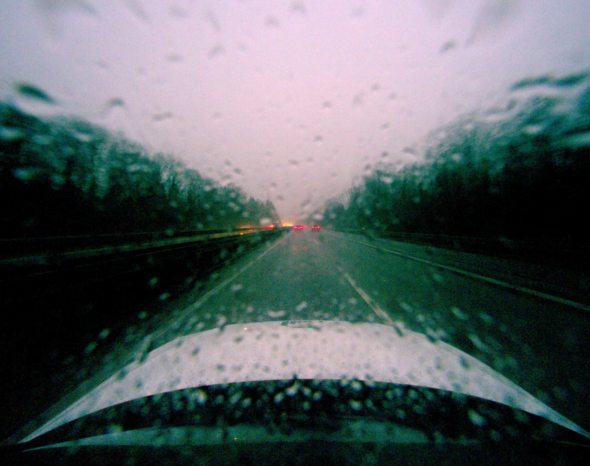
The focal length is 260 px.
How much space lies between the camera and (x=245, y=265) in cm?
971

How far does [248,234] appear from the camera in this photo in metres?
21.4

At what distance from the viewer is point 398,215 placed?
3984 centimetres

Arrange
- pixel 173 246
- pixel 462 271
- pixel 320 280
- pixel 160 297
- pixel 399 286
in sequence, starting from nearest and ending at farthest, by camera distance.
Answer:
pixel 160 297 < pixel 399 286 < pixel 320 280 < pixel 462 271 < pixel 173 246

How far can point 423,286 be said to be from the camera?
613 centimetres

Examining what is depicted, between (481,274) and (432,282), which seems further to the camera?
(481,274)

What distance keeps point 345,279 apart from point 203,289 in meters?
3.76

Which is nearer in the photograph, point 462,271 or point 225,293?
point 225,293

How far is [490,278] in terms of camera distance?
23.1ft

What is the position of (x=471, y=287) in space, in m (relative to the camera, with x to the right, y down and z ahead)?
(4.12, 1.24, 6.00)

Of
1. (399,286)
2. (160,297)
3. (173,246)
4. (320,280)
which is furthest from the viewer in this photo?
(173,246)

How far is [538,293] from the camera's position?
5.54 meters

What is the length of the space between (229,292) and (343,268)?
14.0 ft

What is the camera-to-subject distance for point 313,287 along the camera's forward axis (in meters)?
6.35

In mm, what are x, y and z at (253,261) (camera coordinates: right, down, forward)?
(-1751, 1171, 10899)

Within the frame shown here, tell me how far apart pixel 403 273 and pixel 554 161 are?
82.8 feet

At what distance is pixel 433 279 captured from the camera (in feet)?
22.9

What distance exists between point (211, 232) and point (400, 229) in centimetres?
3372

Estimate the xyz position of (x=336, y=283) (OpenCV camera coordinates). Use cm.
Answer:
(107, 128, 674)

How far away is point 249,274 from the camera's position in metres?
8.06

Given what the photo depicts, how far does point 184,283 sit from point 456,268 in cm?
863

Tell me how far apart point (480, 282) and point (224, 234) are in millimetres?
12105

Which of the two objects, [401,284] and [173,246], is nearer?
[401,284]
